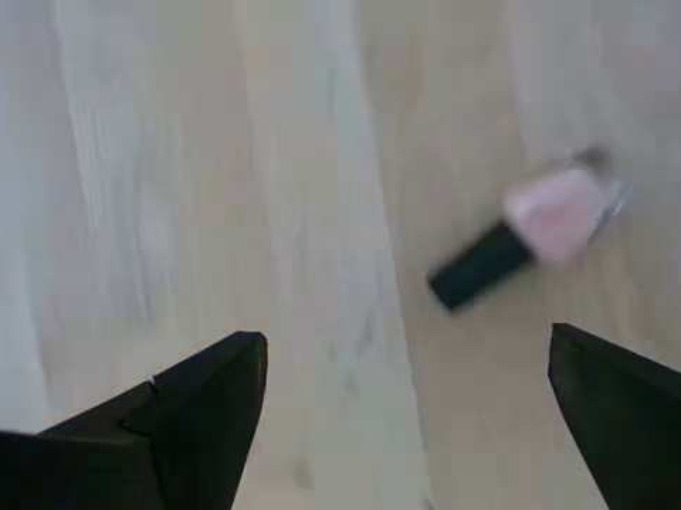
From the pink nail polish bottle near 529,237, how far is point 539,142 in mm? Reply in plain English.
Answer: The distance of the pink nail polish bottle near 529,237 from point 539,142 is about 30 millimetres.
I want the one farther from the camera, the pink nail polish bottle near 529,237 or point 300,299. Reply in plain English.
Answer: Of the pink nail polish bottle near 529,237 and point 300,299, the one with the larger depth is point 300,299.
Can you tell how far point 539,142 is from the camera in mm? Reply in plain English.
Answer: The range from the camera to point 539,142 is 140 millimetres.
